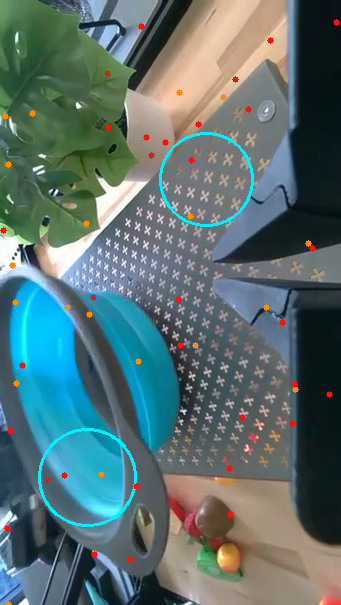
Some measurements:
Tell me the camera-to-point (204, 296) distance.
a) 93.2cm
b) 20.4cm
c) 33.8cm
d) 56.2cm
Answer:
b
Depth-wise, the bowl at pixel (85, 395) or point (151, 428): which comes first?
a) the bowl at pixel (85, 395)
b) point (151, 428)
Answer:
b
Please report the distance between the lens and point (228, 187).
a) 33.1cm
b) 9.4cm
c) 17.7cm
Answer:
c
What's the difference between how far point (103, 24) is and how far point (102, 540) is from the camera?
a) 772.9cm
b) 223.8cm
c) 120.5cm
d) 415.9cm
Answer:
c
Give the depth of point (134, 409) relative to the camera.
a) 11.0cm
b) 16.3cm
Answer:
b
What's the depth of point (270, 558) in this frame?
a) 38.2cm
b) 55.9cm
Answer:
a
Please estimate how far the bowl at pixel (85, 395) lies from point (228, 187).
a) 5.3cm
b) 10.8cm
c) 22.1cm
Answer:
c
